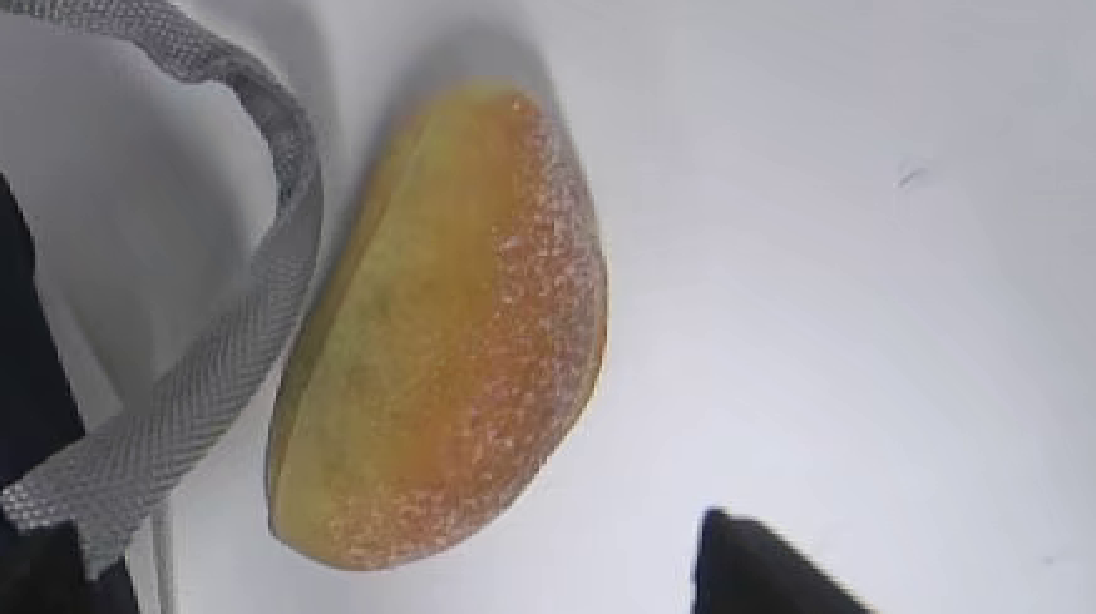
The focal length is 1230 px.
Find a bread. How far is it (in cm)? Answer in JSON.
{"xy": [445, 364], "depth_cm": 25.0}
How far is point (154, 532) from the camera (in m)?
0.345
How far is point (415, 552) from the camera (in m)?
0.271
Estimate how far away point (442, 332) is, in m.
0.250
